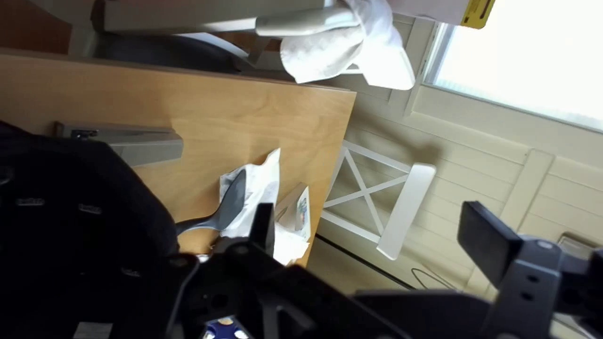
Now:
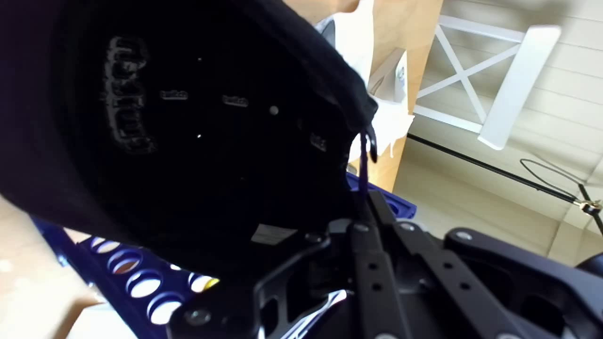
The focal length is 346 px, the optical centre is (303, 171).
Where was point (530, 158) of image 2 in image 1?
[420, 268]
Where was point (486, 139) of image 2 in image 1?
[383, 250]
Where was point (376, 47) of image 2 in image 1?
[282, 183]
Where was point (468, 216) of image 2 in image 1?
hidden
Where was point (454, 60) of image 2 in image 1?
[359, 178]
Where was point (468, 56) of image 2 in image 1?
[372, 175]
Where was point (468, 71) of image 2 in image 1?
[370, 189]
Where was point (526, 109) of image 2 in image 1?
[415, 225]
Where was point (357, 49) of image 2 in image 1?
[264, 188]
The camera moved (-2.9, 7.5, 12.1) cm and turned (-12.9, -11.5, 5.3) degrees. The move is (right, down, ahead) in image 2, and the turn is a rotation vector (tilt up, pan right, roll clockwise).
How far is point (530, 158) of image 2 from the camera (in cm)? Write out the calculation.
Same point in image 1: (420, 268)
Lens distortion: small
Corrected for the turn = (420, 268) rotated by (12.9, 11.5, -5.3) degrees = (504, 178)
Parallax in x = 504 − 530 = -26 px
Pixels from centre = 504 − 303 = 201 px
Depth = (focal length × move right − pixels from centre × move ahead) ÷ parallax = (346 × (-2.9) − 201 × 12.1) ÷ (-26) = (-1003.4 − 2432.1) ÷ (-26) = -3435.5 ÷ (-26) = 132.1 cm
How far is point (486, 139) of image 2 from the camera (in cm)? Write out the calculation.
Same point in image 1: (383, 250)
Lens distortion: small
Corrected for the turn = (383, 250) rotated by (12.9, 11.5, -5.3) degrees = (462, 162)
Parallax in x = 462 − 486 = -24 px
Pixels from centre = 462 − 303 = 159 px
Depth = (focal length × move right − pixels from centre × move ahead) ÷ parallax = (346 × (-2.9) − 159 × 12.1) ÷ (-24) = (-1003.4 − 1923.9) ÷ (-24) = -2927.3 ÷ (-24) = 122.0 cm
